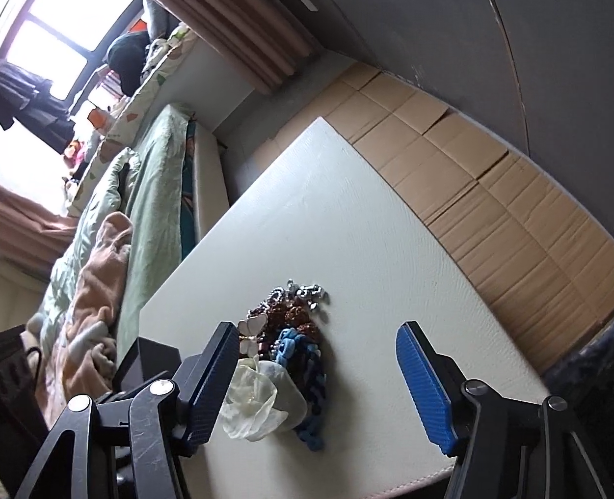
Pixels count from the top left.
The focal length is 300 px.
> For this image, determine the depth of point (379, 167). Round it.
87 centimetres
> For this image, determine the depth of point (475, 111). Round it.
65 centimetres
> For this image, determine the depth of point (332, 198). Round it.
27 centimetres
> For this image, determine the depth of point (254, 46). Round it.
131 centimetres
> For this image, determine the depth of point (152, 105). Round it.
146 centimetres
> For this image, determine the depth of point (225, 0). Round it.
108 centimetres
